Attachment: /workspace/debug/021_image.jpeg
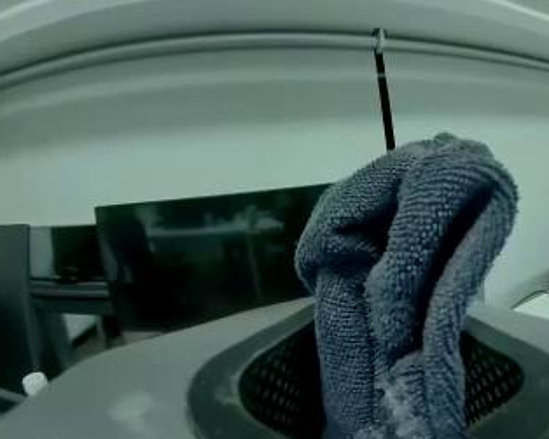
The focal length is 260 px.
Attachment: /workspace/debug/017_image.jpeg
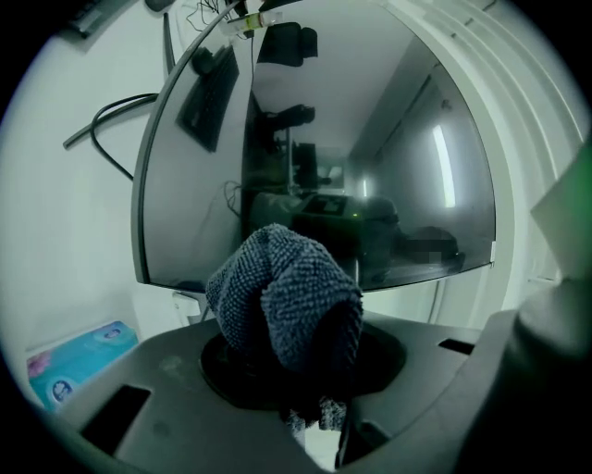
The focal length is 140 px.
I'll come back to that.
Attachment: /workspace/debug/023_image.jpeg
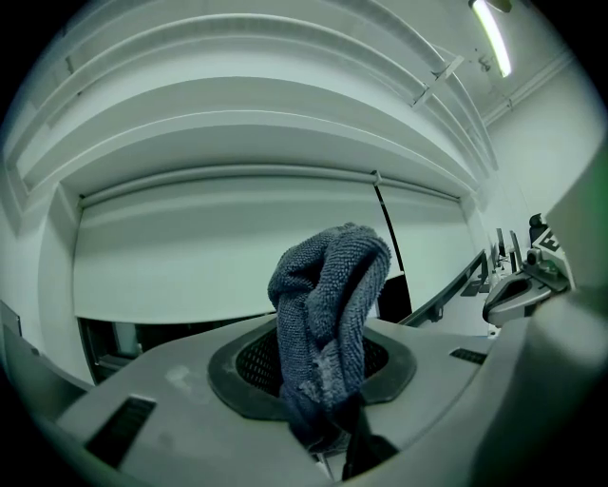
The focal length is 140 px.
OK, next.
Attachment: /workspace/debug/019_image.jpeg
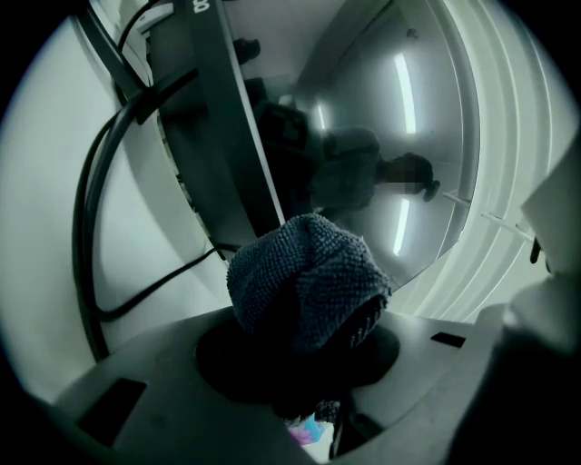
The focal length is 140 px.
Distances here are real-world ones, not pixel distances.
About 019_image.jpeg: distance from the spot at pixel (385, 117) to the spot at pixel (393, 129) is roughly 8 centimetres
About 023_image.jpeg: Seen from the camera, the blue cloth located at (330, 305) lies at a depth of 6 centimetres.
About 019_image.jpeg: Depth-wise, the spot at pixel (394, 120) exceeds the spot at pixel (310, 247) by 37 centimetres.
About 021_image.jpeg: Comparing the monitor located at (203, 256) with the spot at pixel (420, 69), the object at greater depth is the spot at pixel (420, 69).
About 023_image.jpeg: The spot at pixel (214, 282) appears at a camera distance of 43 centimetres.
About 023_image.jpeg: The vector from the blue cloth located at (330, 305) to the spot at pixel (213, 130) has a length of 61 centimetres.
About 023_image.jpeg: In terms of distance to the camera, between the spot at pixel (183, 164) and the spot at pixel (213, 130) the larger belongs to the spot at pixel (183, 164).
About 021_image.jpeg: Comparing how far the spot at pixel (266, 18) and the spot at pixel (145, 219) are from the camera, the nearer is the spot at pixel (145, 219).
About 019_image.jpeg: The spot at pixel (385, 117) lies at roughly 45 centimetres from the camera.
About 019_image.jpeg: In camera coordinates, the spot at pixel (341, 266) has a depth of 7 centimetres.
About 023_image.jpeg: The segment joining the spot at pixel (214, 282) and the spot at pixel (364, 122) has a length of 101 centimetres.
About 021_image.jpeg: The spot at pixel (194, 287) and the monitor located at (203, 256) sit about 5 centimetres from each other.
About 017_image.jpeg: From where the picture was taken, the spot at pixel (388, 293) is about 51 centimetres away.
